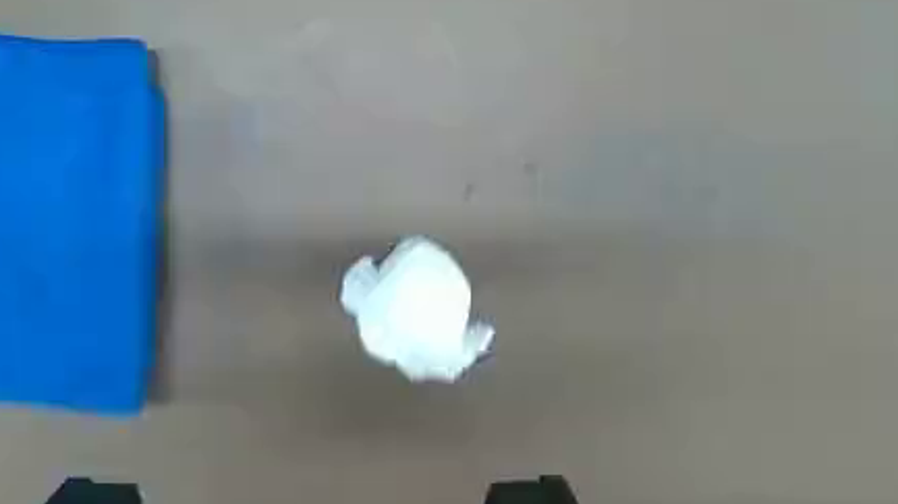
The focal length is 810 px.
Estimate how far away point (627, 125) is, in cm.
41.4
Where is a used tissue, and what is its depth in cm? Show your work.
Location: (407, 301)
Edge pixels: (388, 258), (449, 381)
Size in the image = sqrt((449 - 388)^2 + (381 - 258)^2) = 137 px
Physical size: about 7.3 cm
Depth = focal length * physical size / size in the image = 810 * 7.3 / 137 = 43.2 cm
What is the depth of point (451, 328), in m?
0.42
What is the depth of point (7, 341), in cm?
38.9
